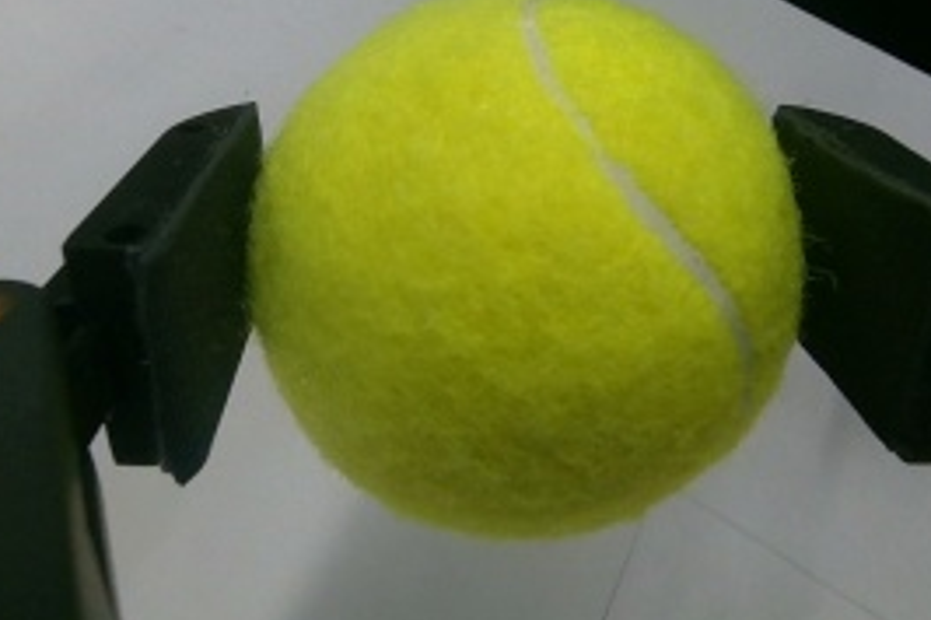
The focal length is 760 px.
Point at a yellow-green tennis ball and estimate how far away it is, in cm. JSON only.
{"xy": [523, 250], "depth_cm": 7.7}
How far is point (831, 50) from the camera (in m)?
0.348
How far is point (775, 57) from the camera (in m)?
0.337
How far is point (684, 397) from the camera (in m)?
0.081
